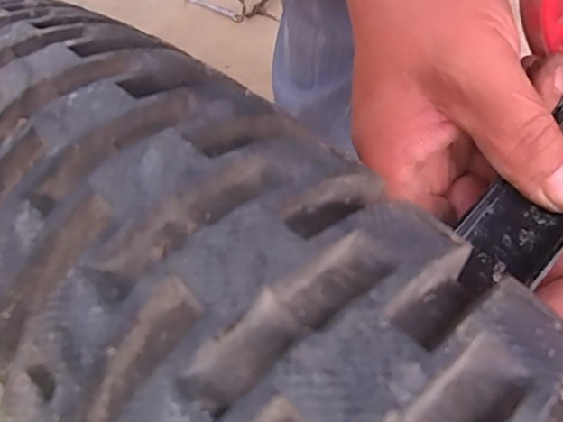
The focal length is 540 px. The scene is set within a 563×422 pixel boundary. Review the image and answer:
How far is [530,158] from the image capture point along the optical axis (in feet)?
0.604

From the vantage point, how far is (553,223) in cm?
19.0

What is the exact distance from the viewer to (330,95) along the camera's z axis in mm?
674

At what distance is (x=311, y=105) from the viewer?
688 millimetres

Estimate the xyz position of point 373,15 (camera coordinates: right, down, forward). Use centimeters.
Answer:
(3.6, -7.6, 20.8)

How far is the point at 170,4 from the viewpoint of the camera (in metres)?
1.184

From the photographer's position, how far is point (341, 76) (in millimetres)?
643

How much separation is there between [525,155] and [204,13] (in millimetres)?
1084

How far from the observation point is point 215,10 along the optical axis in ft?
3.785

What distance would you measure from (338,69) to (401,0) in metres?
0.446

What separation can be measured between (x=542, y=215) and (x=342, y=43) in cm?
43.7

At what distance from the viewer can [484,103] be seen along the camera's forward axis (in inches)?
7.25

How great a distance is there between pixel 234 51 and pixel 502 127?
3.307 feet

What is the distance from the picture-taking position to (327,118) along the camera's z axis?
728 mm

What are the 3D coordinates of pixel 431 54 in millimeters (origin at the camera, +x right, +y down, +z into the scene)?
(53, -55, 187)

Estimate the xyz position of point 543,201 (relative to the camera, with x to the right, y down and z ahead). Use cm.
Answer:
(9.2, -0.4, 19.0)
